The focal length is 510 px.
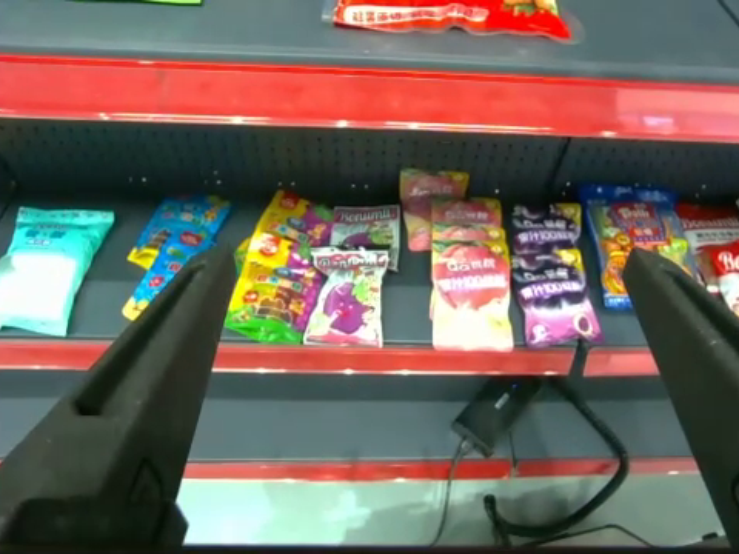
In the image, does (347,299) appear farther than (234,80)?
Yes

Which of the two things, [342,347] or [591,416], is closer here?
[342,347]

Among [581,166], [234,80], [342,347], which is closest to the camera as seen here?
[234,80]

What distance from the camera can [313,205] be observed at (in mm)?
817

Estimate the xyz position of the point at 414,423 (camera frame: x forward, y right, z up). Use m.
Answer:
(1.014, 0.093, -0.300)

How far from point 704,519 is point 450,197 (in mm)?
879

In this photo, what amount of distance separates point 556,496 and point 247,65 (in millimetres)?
1039

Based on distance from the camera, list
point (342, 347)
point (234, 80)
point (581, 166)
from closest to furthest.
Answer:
point (234, 80) < point (342, 347) < point (581, 166)

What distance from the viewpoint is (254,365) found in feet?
2.31

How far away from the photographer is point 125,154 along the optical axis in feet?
2.67

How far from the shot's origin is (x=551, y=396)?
106.6 centimetres

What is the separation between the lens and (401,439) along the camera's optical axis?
3.284ft

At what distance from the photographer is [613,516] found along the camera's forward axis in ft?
3.34

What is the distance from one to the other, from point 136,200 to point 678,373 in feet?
2.83

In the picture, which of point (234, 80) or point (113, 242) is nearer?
point (234, 80)

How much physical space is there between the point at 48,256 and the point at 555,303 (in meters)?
0.72

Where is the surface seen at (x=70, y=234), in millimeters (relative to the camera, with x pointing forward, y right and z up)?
(751, -434, 61)

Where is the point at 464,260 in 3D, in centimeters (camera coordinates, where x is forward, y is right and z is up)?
(72.9, 13.8, 2.2)

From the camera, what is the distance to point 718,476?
8.9 centimetres

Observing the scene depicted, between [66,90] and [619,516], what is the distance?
1172 mm

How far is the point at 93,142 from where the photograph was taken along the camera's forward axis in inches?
31.42

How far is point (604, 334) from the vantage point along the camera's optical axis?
700 millimetres

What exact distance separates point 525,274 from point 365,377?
457 mm
